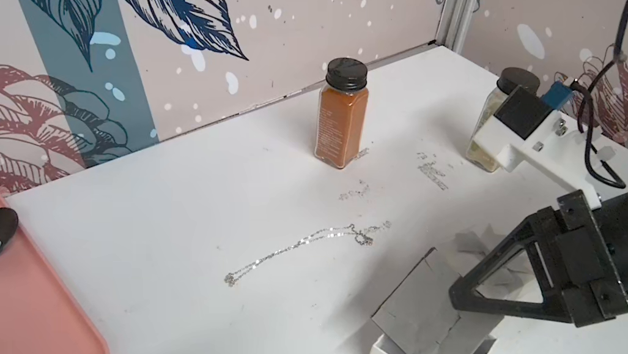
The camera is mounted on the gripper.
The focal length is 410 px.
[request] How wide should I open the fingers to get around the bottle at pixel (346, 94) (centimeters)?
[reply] approximately 4.8 centimeters
